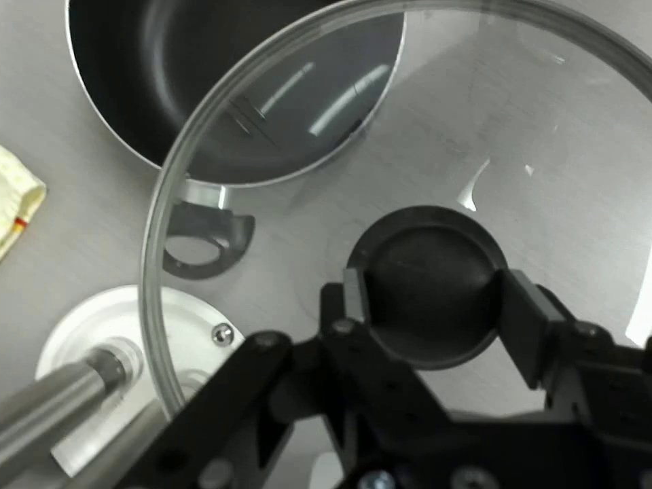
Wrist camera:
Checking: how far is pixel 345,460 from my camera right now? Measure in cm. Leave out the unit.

11.3

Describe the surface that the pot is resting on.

a smooth grey surface

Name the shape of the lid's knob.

round

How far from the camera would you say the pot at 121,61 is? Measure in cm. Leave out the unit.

43.6

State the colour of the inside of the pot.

black

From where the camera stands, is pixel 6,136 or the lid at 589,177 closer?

lid at 589,177

